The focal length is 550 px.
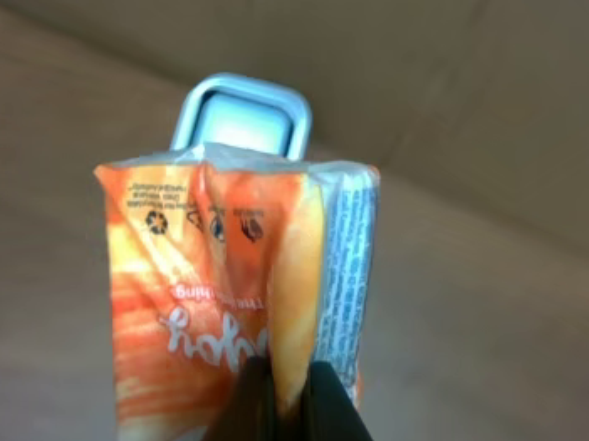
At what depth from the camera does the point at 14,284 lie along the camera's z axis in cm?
40.6

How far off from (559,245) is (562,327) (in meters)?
0.073

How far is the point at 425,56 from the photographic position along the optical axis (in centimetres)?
39.3

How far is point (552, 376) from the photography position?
1.399 feet

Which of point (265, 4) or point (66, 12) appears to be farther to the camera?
point (66, 12)

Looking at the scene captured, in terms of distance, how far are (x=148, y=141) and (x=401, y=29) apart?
23.1 centimetres

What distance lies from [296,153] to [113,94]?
19.9 cm

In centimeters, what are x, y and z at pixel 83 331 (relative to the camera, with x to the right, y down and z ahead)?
(-15.3, 8.0, 39.8)

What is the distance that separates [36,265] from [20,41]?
0.224 meters

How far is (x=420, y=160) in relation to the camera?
1.614 ft

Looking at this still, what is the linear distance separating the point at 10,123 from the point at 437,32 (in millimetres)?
355

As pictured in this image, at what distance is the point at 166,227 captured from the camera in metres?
0.119

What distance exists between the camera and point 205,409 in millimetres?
119

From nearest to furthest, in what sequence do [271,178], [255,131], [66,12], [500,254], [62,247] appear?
1. [271,178]
2. [255,131]
3. [62,247]
4. [500,254]
5. [66,12]

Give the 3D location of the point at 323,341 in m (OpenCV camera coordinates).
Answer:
(0.006, 0.024, 0.110)

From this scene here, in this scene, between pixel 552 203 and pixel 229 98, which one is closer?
pixel 229 98

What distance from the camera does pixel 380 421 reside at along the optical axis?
0.398 m

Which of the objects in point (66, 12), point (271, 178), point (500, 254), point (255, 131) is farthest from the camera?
point (66, 12)

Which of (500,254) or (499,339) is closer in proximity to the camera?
(499,339)

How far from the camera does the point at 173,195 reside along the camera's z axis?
0.118 meters

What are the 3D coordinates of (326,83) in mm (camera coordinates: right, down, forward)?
(27, -118, 459)

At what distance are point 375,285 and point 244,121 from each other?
0.166 m

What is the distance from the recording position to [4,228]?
42.2 cm
